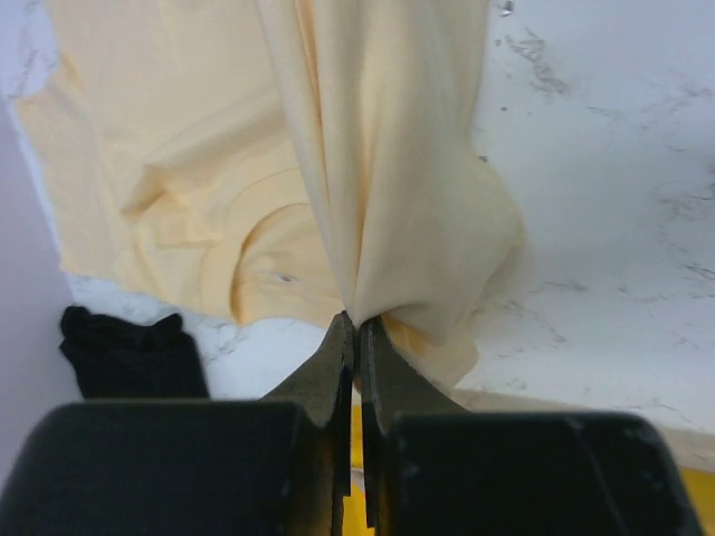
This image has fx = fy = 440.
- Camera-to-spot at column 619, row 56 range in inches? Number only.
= 7.3
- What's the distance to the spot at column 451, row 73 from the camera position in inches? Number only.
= 8.1
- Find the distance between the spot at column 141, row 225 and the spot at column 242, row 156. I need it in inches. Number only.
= 6.2
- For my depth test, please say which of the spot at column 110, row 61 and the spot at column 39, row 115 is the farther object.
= spot at column 39, row 115
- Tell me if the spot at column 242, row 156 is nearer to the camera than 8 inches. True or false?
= False.
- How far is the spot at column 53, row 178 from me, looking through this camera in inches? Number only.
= 18.5
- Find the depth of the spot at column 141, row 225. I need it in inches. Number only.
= 16.1
